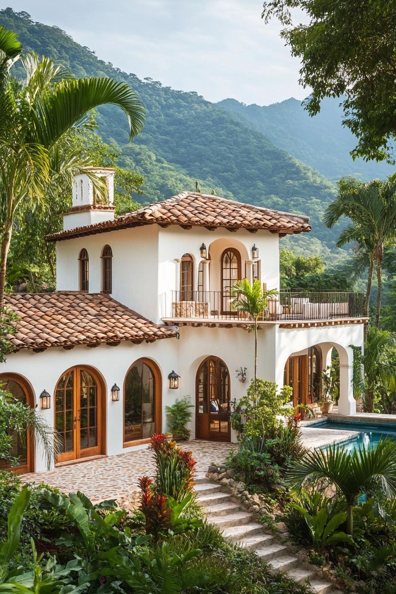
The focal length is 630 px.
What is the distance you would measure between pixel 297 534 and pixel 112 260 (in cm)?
1036

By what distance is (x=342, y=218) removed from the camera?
54344 millimetres

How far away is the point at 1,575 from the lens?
6.49 m

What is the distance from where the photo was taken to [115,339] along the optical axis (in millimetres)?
15711

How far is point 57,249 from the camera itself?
75.2 feet

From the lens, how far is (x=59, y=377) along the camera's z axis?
1512cm

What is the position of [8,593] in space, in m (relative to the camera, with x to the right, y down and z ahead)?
(-1.83, 2.86, 6.10)

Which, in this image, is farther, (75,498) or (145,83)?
(145,83)

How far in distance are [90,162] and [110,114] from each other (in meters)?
40.8

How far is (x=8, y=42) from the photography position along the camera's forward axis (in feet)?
32.3

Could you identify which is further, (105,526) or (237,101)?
(237,101)

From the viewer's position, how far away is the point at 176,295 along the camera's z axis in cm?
1811

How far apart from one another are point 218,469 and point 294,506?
2.62 m

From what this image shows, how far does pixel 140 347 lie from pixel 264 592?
8.32m

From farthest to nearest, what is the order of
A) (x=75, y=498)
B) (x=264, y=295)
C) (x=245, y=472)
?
(x=264, y=295), (x=245, y=472), (x=75, y=498)

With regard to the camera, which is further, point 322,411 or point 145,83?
point 145,83

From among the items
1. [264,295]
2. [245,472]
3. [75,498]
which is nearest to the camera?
[75,498]

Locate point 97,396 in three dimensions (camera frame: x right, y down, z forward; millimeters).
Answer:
(-2558, 2536, 16078)

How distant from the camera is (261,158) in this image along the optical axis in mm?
52500

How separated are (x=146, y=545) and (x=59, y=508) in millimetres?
1573

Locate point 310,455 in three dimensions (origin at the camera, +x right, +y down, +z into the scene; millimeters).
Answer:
(2107, 2976, 11836)

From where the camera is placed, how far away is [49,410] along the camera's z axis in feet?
48.9

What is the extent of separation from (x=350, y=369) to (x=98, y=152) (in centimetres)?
1624
